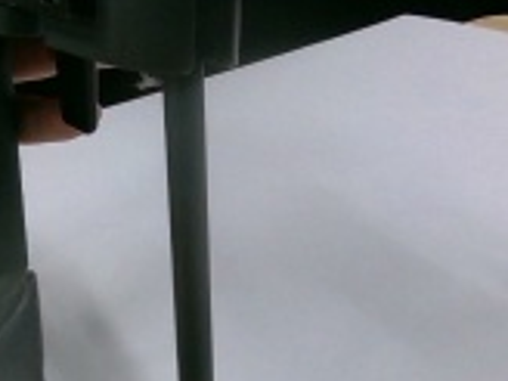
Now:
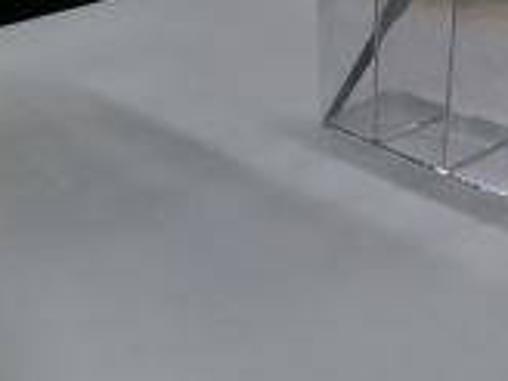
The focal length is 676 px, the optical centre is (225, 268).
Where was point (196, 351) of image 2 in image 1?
out of view
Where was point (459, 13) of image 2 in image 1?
out of view
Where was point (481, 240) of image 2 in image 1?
out of view
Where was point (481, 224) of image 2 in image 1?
out of view
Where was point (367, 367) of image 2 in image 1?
out of view
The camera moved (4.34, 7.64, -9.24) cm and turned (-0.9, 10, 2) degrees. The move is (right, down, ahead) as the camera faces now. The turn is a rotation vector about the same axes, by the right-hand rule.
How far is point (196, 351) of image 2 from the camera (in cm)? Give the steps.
Same point in image 1: out of view, so can't triangulate
Estimated depth: about 21.6 cm
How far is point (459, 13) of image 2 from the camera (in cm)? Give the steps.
Same point in image 1: out of view, so can't triangulate
Estimated depth: about 25.0 cm
